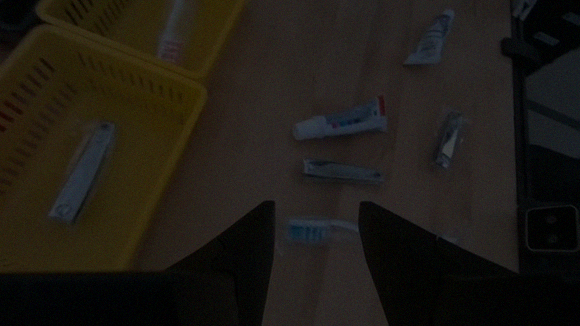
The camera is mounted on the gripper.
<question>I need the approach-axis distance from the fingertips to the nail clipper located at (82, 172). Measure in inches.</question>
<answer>3.7</answer>
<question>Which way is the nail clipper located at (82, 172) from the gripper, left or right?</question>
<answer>left</answer>
